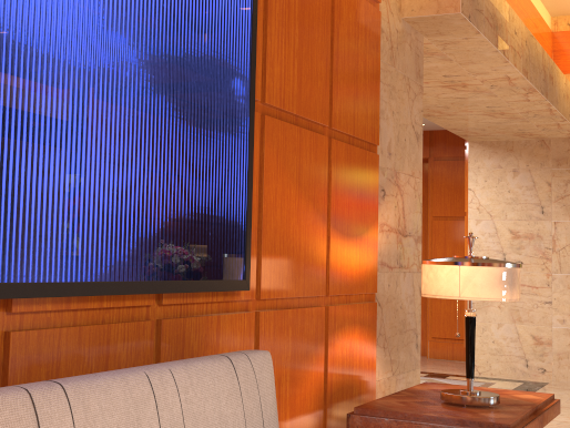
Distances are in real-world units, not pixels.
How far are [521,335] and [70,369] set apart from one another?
9.58 meters

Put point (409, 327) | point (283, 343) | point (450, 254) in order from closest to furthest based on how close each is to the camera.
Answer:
point (283, 343), point (409, 327), point (450, 254)

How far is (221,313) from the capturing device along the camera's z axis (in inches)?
146

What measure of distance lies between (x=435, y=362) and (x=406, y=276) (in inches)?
286

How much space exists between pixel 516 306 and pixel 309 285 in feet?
25.3

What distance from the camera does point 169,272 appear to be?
3.20m

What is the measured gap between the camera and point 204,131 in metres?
3.42

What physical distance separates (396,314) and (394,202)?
0.66 meters

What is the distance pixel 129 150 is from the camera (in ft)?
9.70

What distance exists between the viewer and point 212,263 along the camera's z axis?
3484 mm

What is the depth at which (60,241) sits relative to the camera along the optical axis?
2.63m

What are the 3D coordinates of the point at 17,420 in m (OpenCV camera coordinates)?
(-0.59, 0.46, 2.15)

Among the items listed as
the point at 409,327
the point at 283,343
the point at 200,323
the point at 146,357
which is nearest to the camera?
the point at 146,357

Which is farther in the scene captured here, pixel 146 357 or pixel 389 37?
pixel 389 37

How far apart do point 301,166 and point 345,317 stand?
93 cm

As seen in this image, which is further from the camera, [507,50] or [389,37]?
[507,50]

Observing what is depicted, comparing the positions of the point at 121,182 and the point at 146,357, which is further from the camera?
the point at 146,357

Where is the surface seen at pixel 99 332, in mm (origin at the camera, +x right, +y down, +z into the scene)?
(-553, 352, 2911)

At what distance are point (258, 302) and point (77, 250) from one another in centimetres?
144

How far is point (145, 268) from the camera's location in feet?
10.0

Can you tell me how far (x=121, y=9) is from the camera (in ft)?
9.52

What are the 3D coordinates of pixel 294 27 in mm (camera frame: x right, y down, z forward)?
(42, -823, 4320)

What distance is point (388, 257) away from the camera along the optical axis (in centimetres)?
578
